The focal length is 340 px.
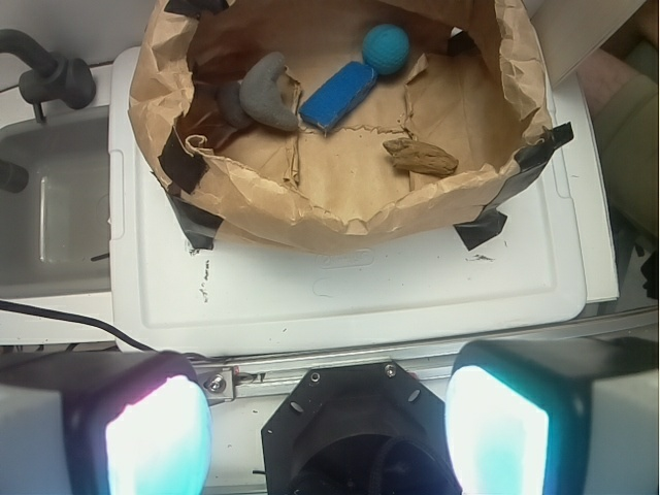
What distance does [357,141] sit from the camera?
29.7 cm

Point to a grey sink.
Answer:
(57, 196)

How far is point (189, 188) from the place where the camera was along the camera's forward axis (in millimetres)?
200

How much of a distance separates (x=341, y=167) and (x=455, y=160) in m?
0.097

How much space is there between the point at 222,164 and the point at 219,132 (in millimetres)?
128

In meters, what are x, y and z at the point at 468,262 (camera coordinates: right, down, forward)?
(0.140, 0.009, 0.303)

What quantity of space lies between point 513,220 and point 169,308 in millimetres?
326

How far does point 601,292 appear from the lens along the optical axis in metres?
0.298

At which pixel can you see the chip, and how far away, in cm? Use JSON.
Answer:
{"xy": [421, 157], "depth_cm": 28.8}

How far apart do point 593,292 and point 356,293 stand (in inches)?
8.78

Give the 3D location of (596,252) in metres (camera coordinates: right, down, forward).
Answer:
(0.266, 0.000, 0.301)

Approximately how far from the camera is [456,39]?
288 mm

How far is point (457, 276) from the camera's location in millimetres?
302

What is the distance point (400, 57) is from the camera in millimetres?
283

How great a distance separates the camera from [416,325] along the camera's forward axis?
30.0 centimetres

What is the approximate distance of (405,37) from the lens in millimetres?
281
